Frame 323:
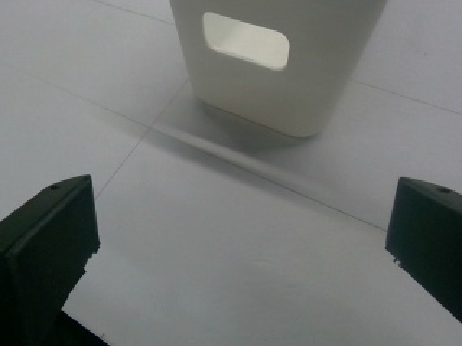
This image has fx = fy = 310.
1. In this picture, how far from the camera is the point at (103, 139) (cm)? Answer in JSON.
{"result_cm": 19}
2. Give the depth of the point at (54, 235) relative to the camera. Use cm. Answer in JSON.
{"result_cm": 7}
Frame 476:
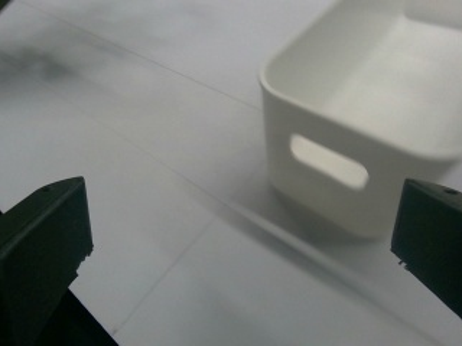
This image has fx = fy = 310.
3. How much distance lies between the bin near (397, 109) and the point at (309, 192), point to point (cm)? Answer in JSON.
{"result_cm": 13}
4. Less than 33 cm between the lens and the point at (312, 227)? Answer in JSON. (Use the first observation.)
{"result": true}
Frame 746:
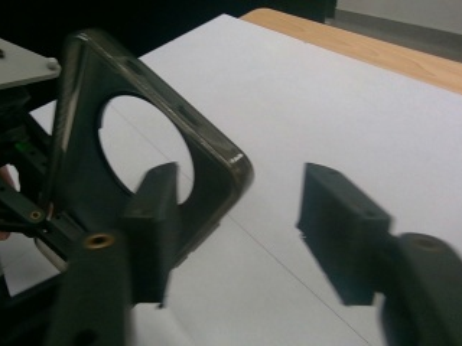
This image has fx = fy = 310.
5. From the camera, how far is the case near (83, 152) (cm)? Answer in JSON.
{"result_cm": 15}
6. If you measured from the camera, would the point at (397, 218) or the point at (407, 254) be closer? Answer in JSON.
{"result": "point at (407, 254)"}
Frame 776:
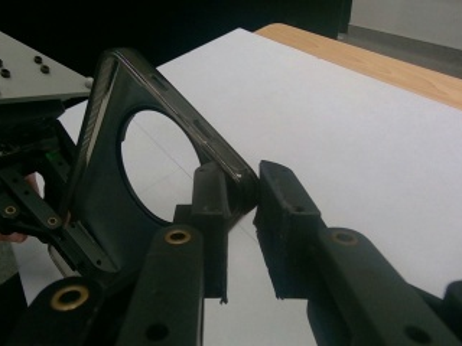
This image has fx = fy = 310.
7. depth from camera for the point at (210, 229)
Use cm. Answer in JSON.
{"result_cm": 8}
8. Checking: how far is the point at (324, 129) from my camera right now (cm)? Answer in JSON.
{"result_cm": 39}
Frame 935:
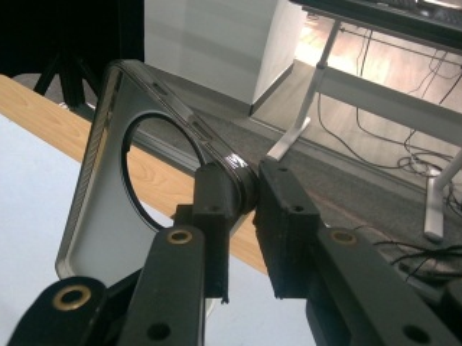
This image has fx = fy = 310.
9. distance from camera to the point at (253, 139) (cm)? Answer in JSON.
{"result_cm": 166}
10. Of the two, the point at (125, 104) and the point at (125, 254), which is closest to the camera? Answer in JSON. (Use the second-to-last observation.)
{"result": "point at (125, 104)"}
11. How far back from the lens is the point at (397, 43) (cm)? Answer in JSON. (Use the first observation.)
{"result_cm": 23}
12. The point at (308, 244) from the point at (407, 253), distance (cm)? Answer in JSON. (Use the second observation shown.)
{"result_cm": 12}
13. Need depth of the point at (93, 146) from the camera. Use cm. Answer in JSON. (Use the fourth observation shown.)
{"result_cm": 15}
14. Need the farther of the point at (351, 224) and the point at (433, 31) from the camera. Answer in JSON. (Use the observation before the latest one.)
{"result": "point at (433, 31)"}
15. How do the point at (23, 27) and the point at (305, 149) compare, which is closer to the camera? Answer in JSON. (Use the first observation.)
{"result": "point at (305, 149)"}
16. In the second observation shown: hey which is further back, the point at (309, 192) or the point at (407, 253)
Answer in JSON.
{"result": "point at (309, 192)"}
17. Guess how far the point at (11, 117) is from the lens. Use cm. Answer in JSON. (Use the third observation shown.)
{"result_cm": 18}
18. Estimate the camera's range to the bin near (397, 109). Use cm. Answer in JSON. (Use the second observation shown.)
{"result_cm": 27}
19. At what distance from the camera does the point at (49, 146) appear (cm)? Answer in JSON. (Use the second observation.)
{"result_cm": 28}
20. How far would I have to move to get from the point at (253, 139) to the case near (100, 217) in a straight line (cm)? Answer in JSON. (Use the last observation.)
{"result_cm": 151}
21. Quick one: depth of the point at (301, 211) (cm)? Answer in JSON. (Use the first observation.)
{"result_cm": 17}
